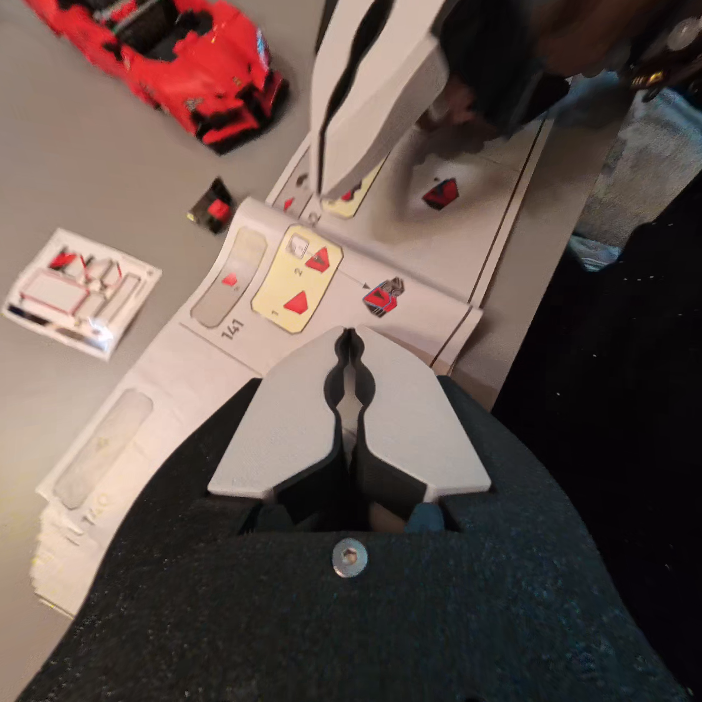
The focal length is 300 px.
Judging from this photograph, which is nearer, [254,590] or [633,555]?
[254,590]

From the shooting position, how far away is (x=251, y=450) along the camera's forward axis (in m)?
0.073

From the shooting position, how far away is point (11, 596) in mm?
125

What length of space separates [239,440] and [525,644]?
0.065m

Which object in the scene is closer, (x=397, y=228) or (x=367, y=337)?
(x=367, y=337)

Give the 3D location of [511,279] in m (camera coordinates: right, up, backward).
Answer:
(0.084, 0.038, -0.156)

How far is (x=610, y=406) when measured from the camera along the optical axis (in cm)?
15.1

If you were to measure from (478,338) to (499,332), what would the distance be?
0.036 ft

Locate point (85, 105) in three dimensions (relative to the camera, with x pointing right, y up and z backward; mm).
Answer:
(-163, 151, -182)

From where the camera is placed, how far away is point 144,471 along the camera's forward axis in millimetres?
135

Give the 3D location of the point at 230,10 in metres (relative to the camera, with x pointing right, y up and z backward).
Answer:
(-0.066, 0.187, -0.162)

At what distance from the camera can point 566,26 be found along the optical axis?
0.114 m

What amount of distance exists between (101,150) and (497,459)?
0.831 ft

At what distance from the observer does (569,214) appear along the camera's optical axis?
0.539 ft

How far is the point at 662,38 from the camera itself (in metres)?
0.139

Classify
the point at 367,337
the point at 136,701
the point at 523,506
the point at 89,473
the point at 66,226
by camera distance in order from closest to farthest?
1. the point at 136,701
2. the point at 523,506
3. the point at 367,337
4. the point at 89,473
5. the point at 66,226

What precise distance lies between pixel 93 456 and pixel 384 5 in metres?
0.217

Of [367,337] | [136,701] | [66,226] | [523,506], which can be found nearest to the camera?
[136,701]

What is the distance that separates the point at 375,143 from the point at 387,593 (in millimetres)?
123

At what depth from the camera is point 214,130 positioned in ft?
0.551

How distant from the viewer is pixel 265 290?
0.495ft

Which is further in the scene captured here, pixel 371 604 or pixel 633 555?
pixel 633 555

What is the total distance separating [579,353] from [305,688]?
0.598 feet
